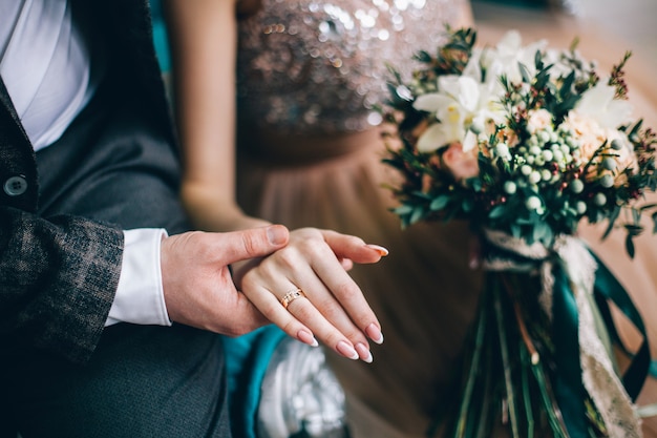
**Question:** Is the white shirt cuff nearer to the camera than point (284, 51), or the other way round?
**Answer:** the white shirt cuff

**Question:** How far is the white flower at (458, 112) from where the picture was taken?
**Answer:** approximately 630 mm

**Question:** depth of point (334, 70)
**Answer:** approximately 841 mm

**Question:** What's the as-the-crow-flies distance from the white flower at (458, 112) to the white shirt cuff at (141, 280)?
**Answer:** approximately 342 mm

**Question:** What distance separates point (501, 325) from the camera?
**Answer:** approximately 696 mm

**Question:** If you stretched a string from point (465, 159) straight to point (334, 70), how long would it be?
**Answer:** approximately 285 mm

**Question:** What's the depth to point (465, 159)?
**Answer:** approximately 626 mm

